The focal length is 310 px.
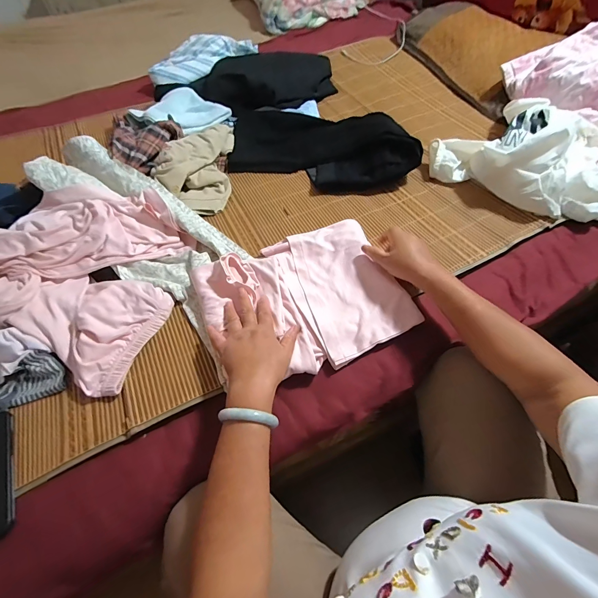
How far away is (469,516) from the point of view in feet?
0.943

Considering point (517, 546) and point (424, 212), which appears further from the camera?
point (424, 212)

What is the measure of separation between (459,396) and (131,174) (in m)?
0.767

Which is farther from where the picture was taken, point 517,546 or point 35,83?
point 35,83

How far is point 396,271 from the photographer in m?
0.507

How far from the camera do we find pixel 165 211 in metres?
0.628

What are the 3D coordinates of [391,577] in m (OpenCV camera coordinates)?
(0.080, 0.240, 0.268)

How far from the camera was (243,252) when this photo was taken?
61.2cm

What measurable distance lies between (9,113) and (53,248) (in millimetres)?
706

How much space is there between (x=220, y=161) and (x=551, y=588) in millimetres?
856

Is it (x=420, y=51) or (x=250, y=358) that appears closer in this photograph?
(x=250, y=358)

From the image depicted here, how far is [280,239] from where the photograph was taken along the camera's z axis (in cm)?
64.3

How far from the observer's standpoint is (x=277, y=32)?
1.226 meters

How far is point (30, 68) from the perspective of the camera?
1156 millimetres

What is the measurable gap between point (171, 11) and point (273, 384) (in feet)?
6.073

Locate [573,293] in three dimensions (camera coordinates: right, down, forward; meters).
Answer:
(0.478, -0.009, 0.541)

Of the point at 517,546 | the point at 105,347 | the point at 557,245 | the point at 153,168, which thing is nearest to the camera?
the point at 517,546

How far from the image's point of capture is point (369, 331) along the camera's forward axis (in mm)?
495

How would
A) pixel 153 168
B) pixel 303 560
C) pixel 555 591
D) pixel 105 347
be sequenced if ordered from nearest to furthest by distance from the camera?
pixel 555 591, pixel 303 560, pixel 105 347, pixel 153 168

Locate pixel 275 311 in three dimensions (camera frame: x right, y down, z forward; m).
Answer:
(-0.038, 0.021, 0.506)

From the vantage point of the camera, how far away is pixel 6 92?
1.058 m

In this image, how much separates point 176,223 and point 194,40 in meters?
0.791

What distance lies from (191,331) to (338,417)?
27.5 centimetres
